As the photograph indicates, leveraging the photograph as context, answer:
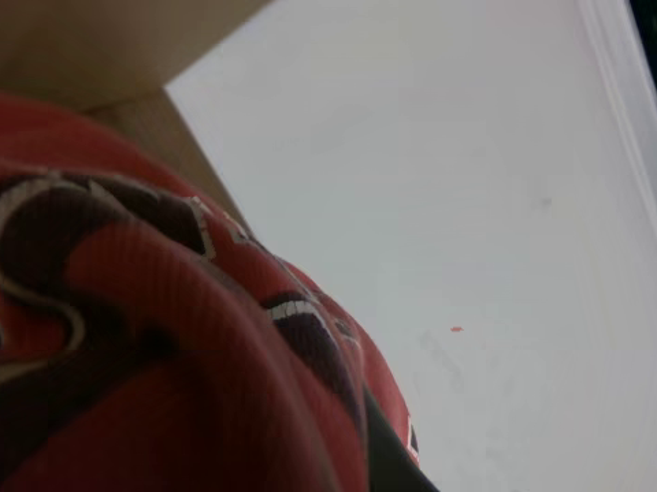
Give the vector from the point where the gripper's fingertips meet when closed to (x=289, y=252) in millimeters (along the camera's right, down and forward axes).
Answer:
(-40, -27, 408)

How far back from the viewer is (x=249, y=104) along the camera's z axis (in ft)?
1.44

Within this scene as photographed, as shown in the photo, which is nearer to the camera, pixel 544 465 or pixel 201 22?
pixel 201 22

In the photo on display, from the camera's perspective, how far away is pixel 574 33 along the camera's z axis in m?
0.32

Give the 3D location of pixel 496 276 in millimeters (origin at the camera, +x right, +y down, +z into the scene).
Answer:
(158, 29, 424)

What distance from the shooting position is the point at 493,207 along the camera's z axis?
15.58 inches

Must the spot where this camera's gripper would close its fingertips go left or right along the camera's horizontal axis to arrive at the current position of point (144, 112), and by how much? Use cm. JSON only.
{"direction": "left", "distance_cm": 17.7}

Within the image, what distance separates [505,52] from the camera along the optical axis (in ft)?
1.11

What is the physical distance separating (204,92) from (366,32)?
17.9 centimetres

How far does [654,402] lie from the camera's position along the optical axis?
423 millimetres

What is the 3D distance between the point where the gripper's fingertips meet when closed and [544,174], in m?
0.34

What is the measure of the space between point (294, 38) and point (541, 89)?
0.21 m

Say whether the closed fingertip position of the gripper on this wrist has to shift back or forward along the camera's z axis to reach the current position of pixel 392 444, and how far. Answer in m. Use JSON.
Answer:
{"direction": "back", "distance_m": 0.030}

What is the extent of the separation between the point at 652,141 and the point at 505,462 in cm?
38.6

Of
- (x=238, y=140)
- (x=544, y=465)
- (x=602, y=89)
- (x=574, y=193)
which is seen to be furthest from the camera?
(x=544, y=465)

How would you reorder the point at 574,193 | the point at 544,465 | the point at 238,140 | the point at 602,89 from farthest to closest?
the point at 544,465
the point at 238,140
the point at 574,193
the point at 602,89

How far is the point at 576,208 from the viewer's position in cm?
37.1

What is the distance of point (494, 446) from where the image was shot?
0.52 metres

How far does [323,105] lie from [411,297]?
213 mm

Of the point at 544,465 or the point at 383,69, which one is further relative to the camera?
the point at 544,465

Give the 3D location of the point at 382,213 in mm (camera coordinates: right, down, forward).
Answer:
(53, -31, 439)

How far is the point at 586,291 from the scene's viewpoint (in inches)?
15.72

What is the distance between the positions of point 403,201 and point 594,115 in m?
0.17

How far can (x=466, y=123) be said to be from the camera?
37.3 centimetres

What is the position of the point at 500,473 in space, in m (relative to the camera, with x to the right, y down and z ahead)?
(0.207, 0.275, 0.538)

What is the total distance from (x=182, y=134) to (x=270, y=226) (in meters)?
0.14
